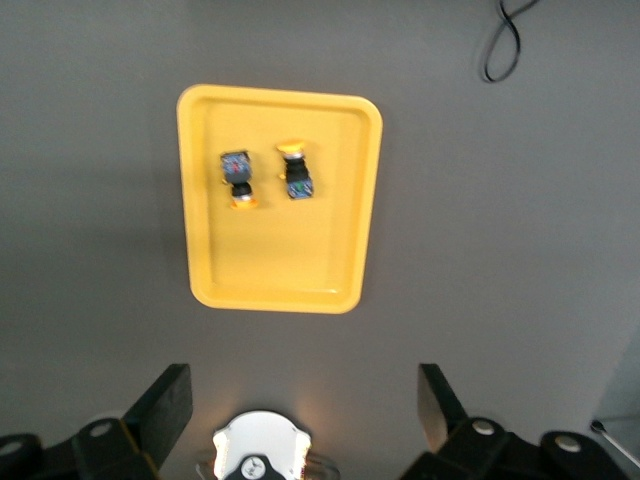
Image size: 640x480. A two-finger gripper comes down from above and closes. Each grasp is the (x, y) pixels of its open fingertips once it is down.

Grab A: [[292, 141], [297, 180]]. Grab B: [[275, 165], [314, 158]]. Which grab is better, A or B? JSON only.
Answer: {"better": "B", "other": "finger_hits_object"}

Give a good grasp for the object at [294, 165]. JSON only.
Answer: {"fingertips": [[274, 173], [315, 165]]}

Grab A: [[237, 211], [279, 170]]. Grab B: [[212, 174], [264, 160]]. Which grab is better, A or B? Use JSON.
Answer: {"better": "B", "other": "slips"}

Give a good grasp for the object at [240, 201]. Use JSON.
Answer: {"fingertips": [[220, 180], [260, 176]]}

